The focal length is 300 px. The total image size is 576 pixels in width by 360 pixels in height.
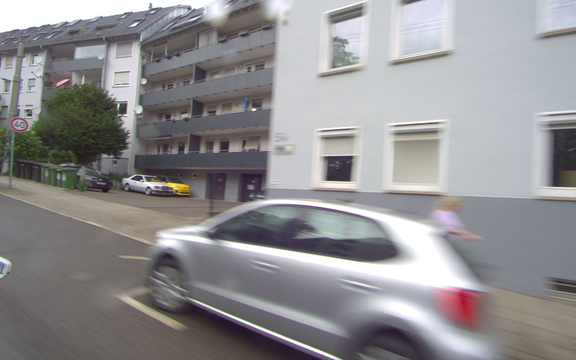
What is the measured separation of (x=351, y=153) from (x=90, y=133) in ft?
69.5

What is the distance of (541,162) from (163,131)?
2577cm

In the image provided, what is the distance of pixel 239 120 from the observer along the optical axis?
2116cm

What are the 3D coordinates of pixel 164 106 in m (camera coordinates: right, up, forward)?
(-11.31, 7.16, 26.91)

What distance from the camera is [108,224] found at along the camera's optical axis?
7974 mm

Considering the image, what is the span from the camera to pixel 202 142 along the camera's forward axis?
82.2 ft

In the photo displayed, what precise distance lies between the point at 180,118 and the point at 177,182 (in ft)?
19.0

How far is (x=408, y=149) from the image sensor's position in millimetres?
10415

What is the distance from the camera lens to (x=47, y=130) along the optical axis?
20801mm

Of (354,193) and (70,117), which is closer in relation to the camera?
(354,193)

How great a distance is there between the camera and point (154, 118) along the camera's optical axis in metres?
28.7

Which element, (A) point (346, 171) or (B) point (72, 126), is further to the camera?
(B) point (72, 126)

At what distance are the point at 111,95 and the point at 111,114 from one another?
7.32 m

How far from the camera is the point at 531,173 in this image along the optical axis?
17.6 ft

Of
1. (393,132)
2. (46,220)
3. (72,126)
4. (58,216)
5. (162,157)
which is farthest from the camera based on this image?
(162,157)

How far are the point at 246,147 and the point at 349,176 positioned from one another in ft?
39.6

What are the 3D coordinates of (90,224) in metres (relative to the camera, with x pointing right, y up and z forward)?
(-5.25, -0.94, 7.82)

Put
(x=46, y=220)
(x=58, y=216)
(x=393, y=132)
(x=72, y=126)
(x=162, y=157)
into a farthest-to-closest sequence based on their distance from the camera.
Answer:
(x=162, y=157) > (x=72, y=126) > (x=58, y=216) > (x=46, y=220) > (x=393, y=132)

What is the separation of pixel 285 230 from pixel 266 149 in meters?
15.9

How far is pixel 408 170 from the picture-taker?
1116cm

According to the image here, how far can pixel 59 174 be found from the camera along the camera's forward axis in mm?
15452

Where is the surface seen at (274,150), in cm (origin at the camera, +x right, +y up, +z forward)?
(-41, 103, 835)

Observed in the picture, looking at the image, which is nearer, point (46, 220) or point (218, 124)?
point (46, 220)
